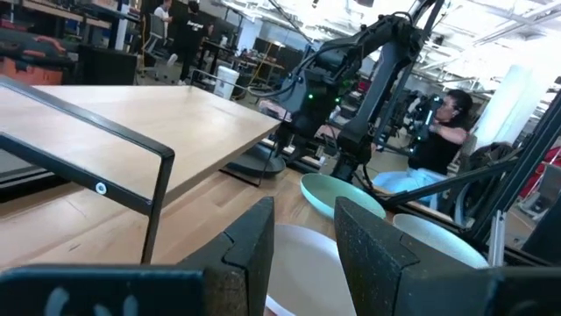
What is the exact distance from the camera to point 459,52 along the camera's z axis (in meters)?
4.117

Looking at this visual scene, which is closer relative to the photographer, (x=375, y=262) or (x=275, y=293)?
(x=375, y=262)

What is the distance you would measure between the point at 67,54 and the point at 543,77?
17.328 ft

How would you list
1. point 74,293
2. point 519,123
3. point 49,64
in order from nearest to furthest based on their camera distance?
point 74,293
point 49,64
point 519,123

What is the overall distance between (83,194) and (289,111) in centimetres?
34.4

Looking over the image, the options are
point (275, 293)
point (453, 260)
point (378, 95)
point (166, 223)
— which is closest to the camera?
point (453, 260)

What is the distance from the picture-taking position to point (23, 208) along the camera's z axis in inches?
12.81

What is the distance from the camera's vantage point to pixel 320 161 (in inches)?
33.42

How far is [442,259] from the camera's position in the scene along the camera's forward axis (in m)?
0.062

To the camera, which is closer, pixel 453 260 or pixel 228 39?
pixel 453 260

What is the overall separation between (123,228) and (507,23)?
5.159 m

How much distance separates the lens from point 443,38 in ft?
13.543

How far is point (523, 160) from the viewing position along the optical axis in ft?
2.024

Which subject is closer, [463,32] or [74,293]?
[74,293]

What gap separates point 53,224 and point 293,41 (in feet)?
13.561

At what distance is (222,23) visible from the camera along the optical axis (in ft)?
13.443

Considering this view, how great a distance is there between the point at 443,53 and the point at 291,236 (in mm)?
4724

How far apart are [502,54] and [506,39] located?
205 mm

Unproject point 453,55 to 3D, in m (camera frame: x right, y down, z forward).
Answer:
(2.520, -1.541, 4.141)

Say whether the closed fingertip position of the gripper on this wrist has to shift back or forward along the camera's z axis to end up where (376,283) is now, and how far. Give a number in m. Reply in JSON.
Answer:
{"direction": "back", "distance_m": 0.038}

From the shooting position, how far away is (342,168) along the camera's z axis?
2.495ft

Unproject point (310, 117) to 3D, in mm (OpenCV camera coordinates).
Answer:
(56, -86, 563)

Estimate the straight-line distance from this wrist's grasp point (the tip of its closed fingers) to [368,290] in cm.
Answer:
3.9

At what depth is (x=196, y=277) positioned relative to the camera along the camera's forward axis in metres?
0.035

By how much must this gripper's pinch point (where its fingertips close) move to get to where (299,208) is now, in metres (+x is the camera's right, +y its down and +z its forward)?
(0.024, 0.077, 0.461)

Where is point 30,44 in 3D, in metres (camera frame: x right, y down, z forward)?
(-2.279, -1.048, 2.539)

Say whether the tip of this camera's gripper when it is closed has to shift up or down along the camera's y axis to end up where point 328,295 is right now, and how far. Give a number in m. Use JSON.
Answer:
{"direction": "down", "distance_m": 0.154}
